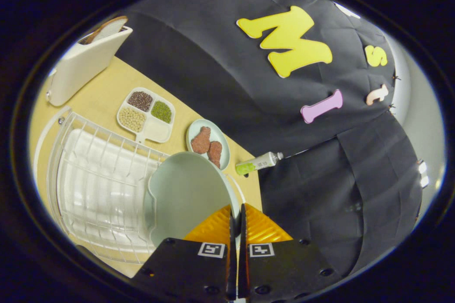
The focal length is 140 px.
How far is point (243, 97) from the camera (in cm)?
57.5
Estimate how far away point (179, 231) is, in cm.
15.8
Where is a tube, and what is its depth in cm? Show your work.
Location: (258, 162)
Edges: (236, 170), (283, 155)
Apparent size = √((283 - 236)² + (170 - 155)²) = 49 px
Actual size ≈ 20.7 cm
Distance from the camera = focal length · actual size / apparent size = 140 · 20.7 / 49 = 59.1 cm
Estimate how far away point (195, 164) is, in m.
0.19
